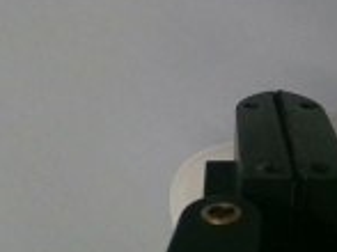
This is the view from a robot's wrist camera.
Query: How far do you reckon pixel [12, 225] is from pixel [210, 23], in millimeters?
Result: Roughly 86 millimeters in a straight line.
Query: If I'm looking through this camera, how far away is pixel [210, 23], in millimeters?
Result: 155 millimeters, roughly.
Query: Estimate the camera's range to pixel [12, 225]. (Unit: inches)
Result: 6.2 inches from the camera.
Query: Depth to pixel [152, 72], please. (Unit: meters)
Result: Roughly 0.156 meters from the viewpoint.
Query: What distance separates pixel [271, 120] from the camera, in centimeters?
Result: Pixel [271, 120] sits about 8.9 centimeters away.
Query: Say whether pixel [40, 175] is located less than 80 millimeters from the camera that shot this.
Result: No
